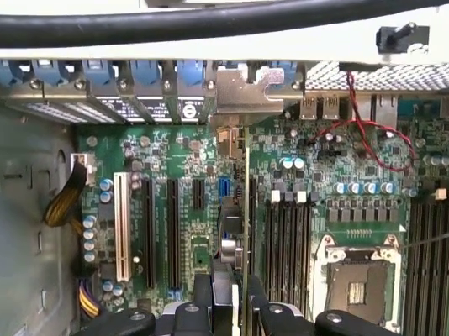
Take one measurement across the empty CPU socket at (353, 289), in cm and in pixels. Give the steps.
Real span: about 5.0 cm
Edge pixels: (328, 287), (384, 292)
Apparent span = sqrt((384 - 328)^2 + (292 - 287)^2) = 56 px
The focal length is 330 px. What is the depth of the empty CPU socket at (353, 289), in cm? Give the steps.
Distance from the camera = focal length * real span / apparent span = 330 * 5.0 / 56 = 29.5 cm
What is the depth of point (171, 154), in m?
0.268
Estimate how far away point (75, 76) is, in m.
0.151
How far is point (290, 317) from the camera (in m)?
0.106
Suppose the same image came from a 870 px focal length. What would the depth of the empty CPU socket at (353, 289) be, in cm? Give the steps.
Distance from the camera = focal length * real span / apparent span = 870 * 5.0 / 56 = 77.7 cm
